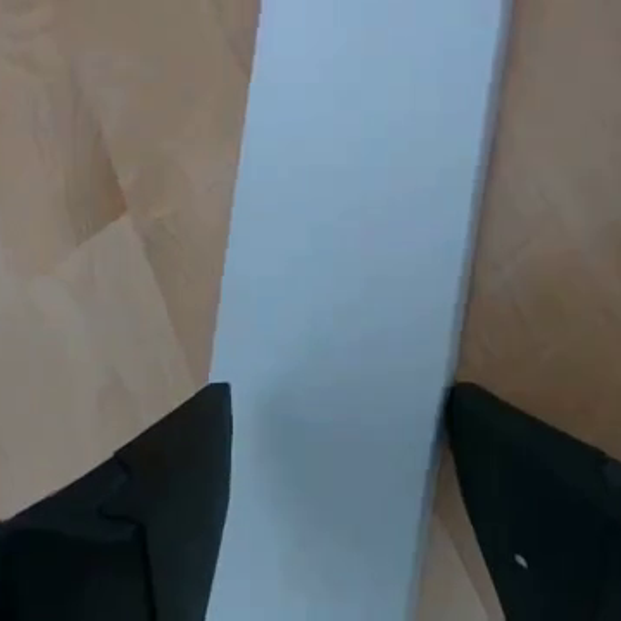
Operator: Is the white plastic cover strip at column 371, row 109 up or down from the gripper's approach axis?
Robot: up
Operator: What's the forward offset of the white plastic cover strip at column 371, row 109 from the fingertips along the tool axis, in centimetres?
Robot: 2
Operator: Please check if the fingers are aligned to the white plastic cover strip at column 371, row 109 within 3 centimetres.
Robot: no
